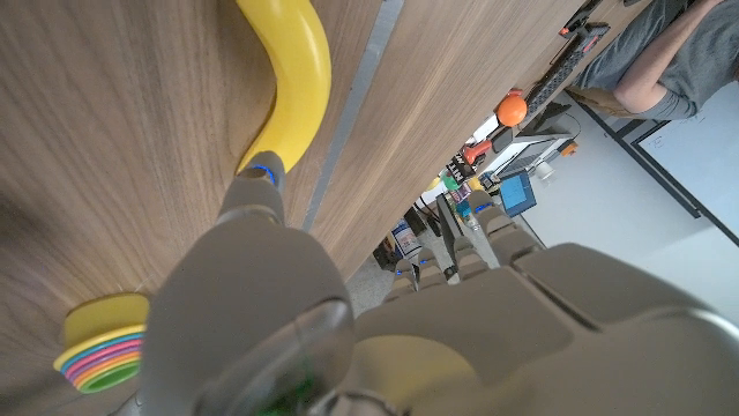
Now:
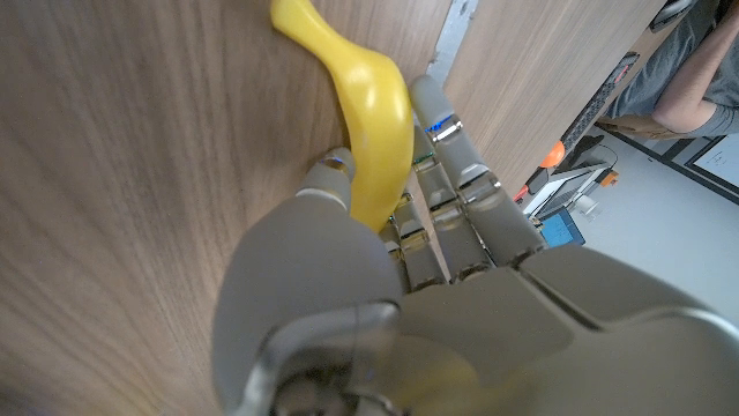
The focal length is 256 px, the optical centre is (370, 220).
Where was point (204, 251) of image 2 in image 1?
[192, 132]
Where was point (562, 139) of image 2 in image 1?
[528, 100]
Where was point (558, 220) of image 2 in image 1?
[517, 181]
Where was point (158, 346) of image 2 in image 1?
[150, 211]
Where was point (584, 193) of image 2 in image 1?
[546, 160]
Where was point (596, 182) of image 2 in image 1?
[557, 150]
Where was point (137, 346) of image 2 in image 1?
[134, 207]
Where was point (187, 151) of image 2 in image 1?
[183, 42]
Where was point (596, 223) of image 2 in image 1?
[550, 189]
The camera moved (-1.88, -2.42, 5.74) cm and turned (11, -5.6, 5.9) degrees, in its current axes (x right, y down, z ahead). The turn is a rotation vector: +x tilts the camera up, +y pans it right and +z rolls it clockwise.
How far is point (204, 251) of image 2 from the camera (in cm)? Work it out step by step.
Same point in image 1: (192, 132)
Lens distortion: small, but non-square pixels can throw off triangulation
Estimated depth ≈ 14.5 cm
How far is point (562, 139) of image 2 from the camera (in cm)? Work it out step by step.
Same point in image 1: (528, 100)
Lens distortion: small, but non-square pixels can throw off triangulation
Estimated depth ≈ 78.4 cm
